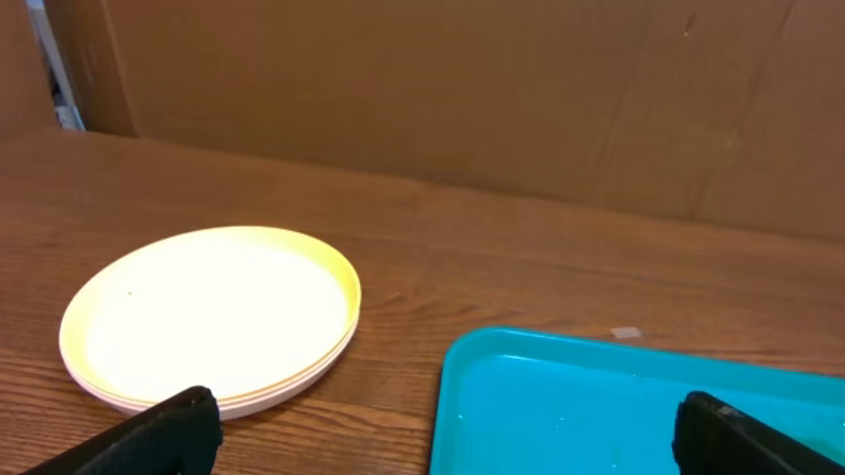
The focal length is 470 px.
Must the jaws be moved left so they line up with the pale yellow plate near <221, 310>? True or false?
True.
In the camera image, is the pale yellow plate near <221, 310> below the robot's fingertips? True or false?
False.
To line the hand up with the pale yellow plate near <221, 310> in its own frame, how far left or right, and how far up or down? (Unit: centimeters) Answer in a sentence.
To center the pale yellow plate near <221, 310> on the tool axis, the gripper moves 17 centimeters to the left and 12 centimeters down.
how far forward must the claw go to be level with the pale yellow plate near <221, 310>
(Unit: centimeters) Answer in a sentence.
Projected onto the approach axis, the distance from the fingertips to the pale yellow plate near <221, 310> comes to 22 centimeters.
